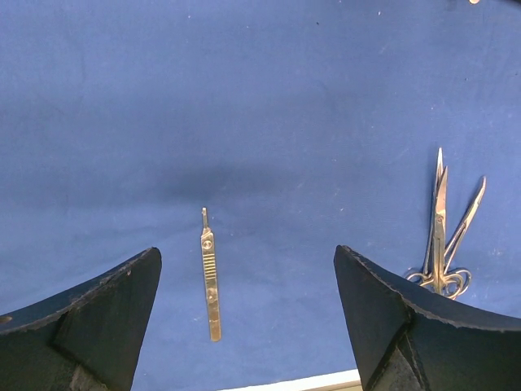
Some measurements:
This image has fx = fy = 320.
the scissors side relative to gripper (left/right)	right
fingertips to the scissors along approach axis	5 centimeters
